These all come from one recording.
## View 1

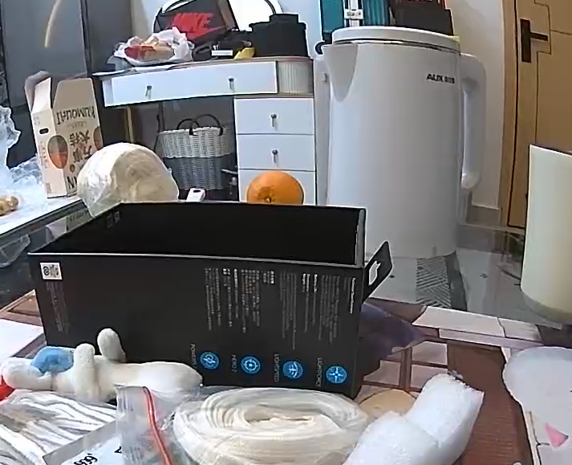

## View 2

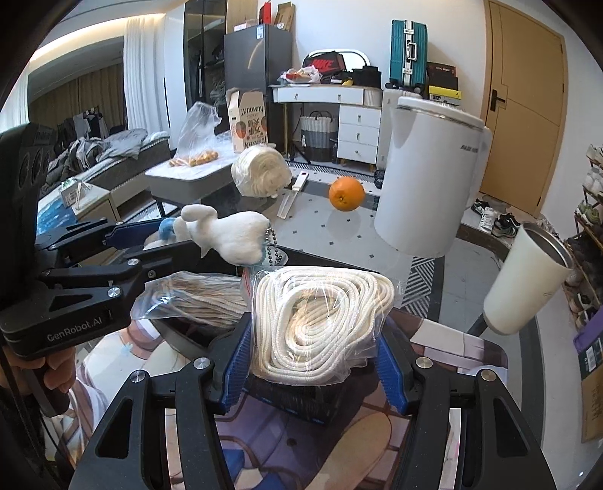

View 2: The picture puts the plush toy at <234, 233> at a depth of 0.14 meters.
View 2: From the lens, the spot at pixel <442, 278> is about 0.29 meters away.
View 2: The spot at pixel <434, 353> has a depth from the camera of 0.21 meters.
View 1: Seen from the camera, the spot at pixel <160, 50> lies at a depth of 2.13 meters.
